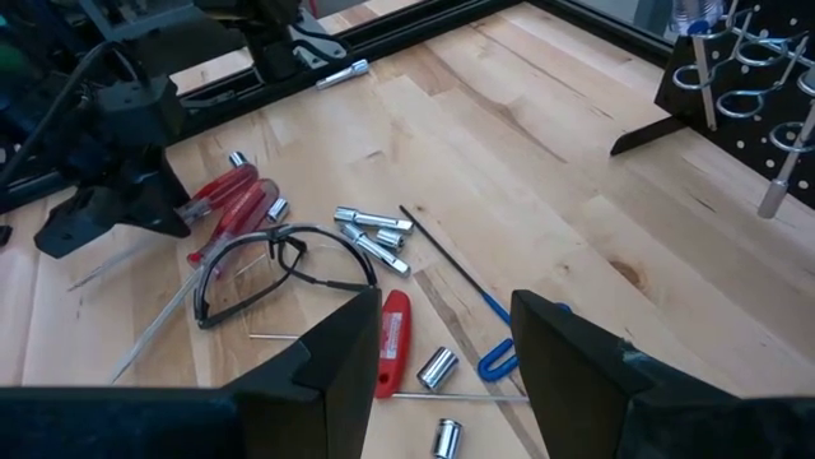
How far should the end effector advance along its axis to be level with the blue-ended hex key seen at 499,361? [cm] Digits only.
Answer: 13.1
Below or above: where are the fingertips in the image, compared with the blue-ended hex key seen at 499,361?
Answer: above
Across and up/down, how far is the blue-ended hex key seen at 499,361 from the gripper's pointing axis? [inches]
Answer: right 2.0; down 4.8
